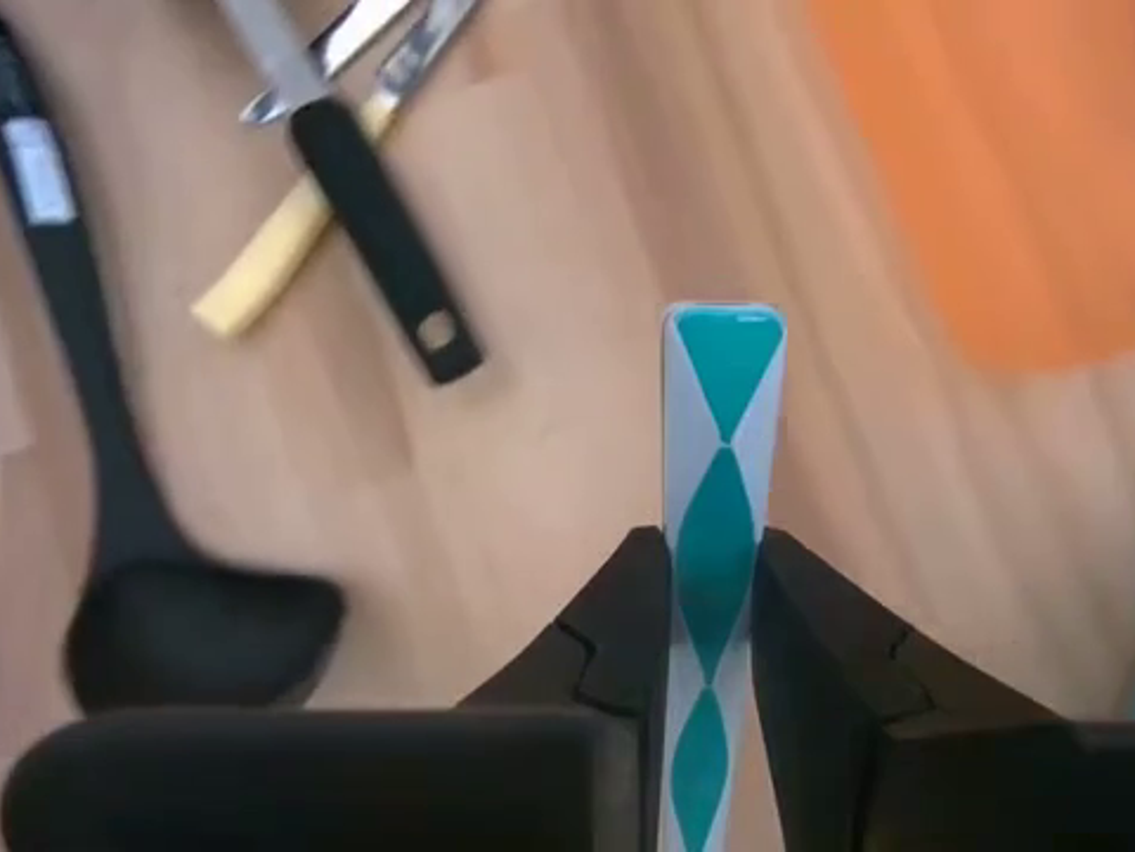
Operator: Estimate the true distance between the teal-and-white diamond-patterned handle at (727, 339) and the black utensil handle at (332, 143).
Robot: around 24.5 cm
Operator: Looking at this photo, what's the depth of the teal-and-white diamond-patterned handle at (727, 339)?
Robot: around 9.0 cm
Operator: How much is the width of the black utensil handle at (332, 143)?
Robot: around 2.2 cm
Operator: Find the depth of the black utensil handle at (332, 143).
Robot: around 27.8 cm
